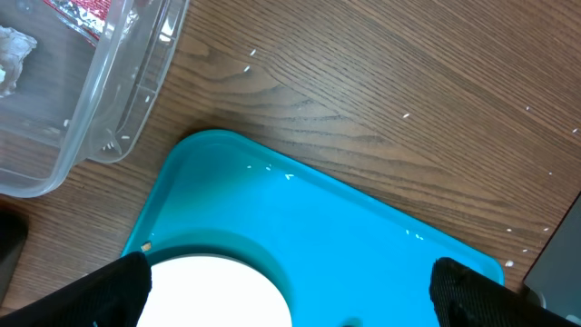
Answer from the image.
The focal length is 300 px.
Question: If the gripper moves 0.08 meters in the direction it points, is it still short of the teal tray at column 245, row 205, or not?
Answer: yes

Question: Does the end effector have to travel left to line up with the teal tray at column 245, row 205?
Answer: yes

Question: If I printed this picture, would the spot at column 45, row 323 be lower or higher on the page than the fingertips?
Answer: lower

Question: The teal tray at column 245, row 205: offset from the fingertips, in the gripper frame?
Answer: left 0.045 meters, down 0.090 meters, forward 0.170 meters

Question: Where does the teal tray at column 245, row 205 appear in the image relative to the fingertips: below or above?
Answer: above

